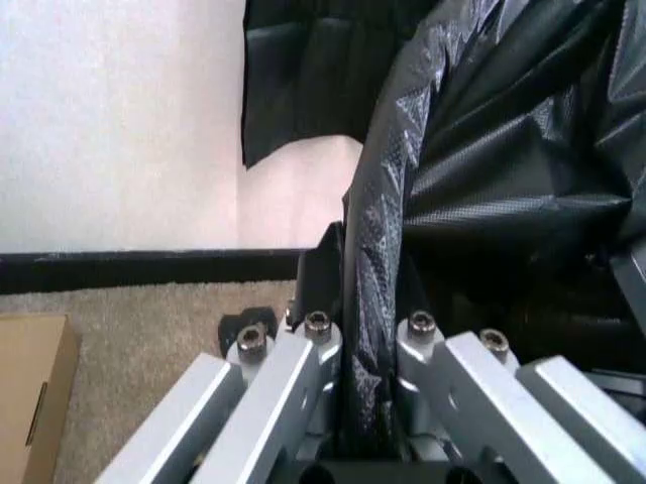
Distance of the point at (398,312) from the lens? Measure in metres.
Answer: 0.097
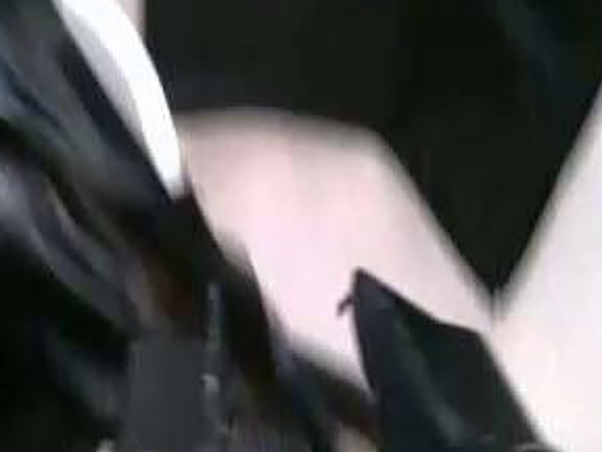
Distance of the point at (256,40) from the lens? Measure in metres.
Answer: 0.459
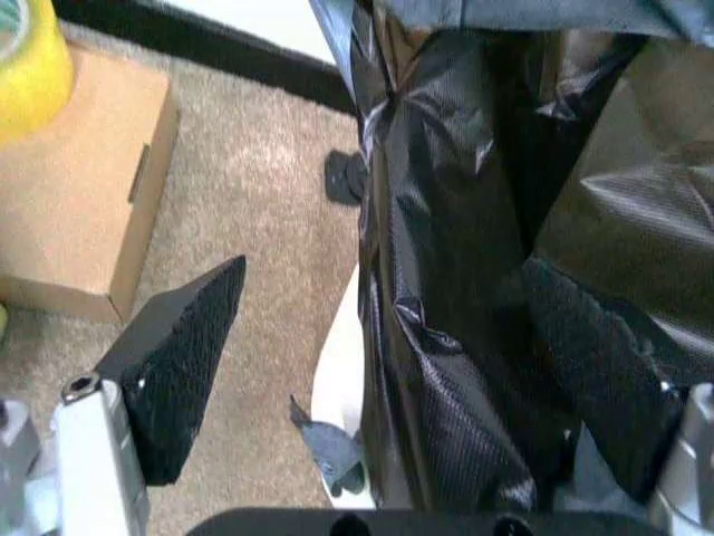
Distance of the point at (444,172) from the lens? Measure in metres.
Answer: 0.133
